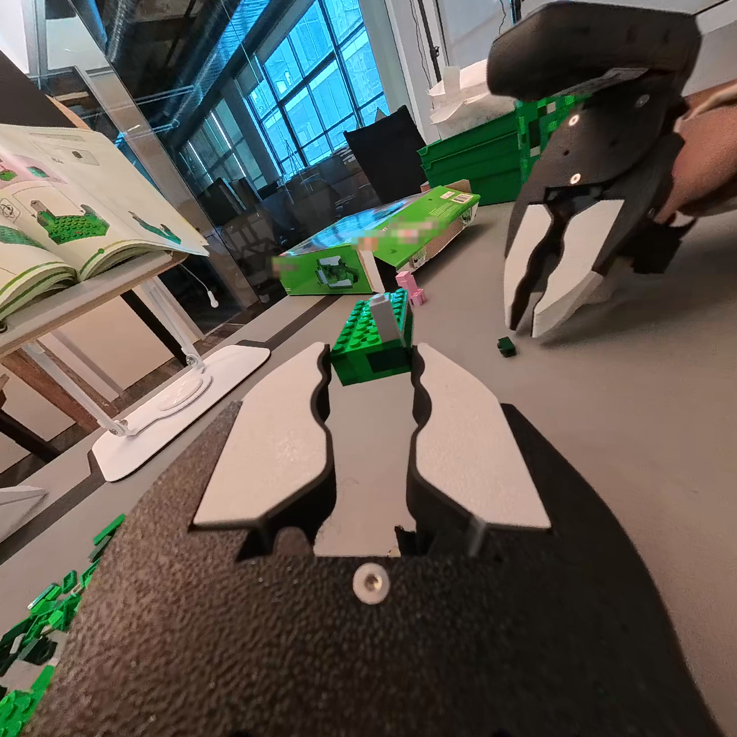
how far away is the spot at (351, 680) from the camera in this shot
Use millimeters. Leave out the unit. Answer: 40
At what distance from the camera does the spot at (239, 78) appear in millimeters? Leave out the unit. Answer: 4475
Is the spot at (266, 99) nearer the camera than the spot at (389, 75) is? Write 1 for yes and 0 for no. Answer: 0
